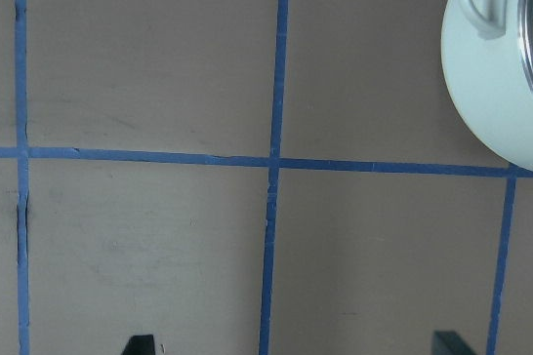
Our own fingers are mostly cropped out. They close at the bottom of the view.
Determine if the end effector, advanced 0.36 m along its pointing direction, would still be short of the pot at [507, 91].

no

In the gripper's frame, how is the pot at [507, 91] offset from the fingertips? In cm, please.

right: 17.0, up: 10.5, forward: 17.7

